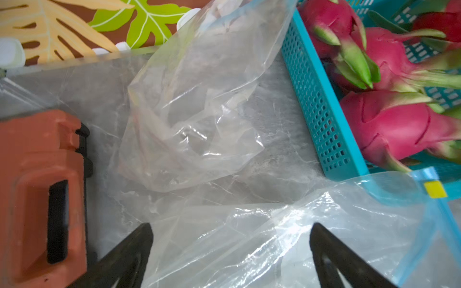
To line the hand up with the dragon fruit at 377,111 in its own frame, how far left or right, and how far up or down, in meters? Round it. You'd move 0.19 meters right and 0.03 meters up.
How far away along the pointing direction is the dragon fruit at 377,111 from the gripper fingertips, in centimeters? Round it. Around 14 centimeters to go.
